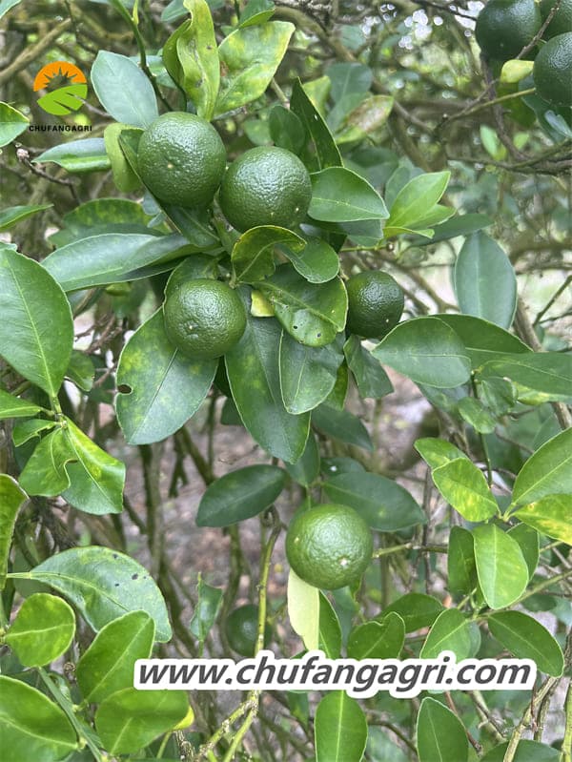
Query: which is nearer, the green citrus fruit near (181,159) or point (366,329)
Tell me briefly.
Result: The nearer one is the green citrus fruit near (181,159).
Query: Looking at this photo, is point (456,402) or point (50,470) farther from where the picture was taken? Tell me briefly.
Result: Point (456,402), by depth.
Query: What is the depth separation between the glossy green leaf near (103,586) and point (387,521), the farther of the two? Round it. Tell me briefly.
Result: That's about 11cm.
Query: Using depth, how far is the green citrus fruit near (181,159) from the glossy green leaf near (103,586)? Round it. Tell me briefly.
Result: Around 18cm, point to point.
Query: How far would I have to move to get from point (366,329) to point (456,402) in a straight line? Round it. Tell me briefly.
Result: About 7cm, straight-line.
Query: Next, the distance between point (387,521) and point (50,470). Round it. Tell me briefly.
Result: About 19cm.
